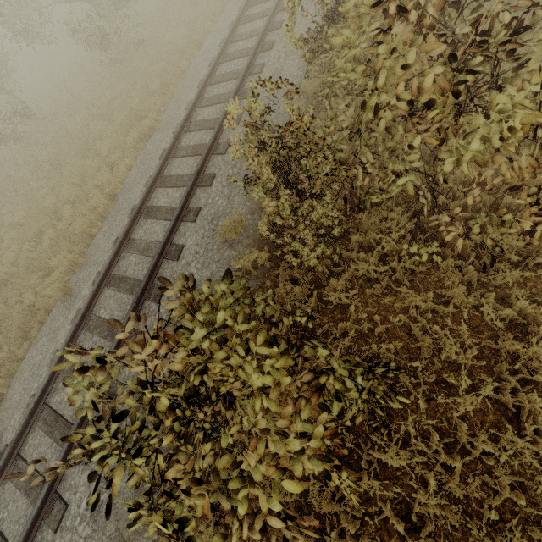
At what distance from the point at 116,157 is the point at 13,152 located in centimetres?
899

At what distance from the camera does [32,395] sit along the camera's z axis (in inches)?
243

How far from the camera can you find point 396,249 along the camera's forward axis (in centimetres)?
481

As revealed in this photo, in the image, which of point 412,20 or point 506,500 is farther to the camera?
point 506,500

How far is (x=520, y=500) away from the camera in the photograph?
3.13 meters

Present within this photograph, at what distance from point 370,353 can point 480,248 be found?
2573mm

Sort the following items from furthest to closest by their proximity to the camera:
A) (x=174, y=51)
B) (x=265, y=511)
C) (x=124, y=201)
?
1. (x=174, y=51)
2. (x=124, y=201)
3. (x=265, y=511)

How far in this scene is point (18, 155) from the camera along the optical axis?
45.5ft

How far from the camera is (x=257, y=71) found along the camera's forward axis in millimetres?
8078

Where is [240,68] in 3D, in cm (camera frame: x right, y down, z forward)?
(-99, -649, 867)

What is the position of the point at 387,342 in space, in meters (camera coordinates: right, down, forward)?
(1.90, 1.17, 4.42)

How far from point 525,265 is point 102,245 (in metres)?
9.60

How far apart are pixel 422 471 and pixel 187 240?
5.83 metres

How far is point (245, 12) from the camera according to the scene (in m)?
10.0

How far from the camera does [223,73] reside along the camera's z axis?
8820 millimetres

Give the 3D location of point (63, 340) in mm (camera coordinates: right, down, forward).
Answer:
(-5038, 1700, 6594)

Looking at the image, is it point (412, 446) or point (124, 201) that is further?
point (124, 201)

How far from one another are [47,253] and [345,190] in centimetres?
1037

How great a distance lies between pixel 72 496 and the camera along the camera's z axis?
4816mm

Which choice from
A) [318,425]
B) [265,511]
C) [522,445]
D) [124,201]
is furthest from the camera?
[124,201]

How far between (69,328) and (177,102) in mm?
8155

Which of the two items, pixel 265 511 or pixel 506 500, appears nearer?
pixel 265 511

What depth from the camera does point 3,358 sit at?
7.71 meters
